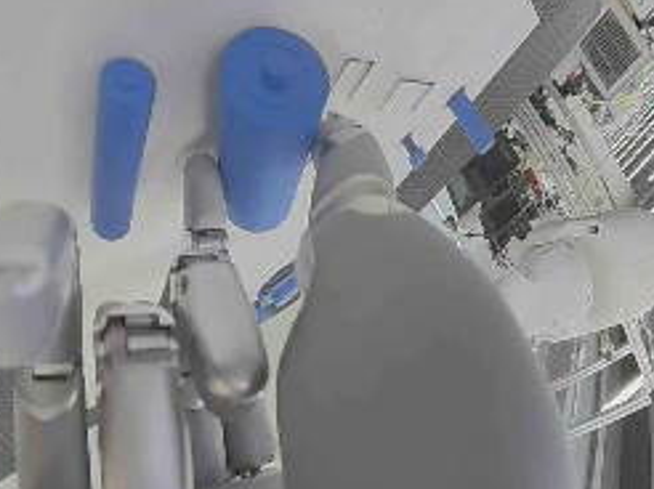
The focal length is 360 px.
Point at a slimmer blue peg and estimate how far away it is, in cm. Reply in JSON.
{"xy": [120, 144], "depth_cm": 8.4}
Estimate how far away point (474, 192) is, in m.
1.816
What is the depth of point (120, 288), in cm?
17.0
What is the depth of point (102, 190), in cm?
9.4
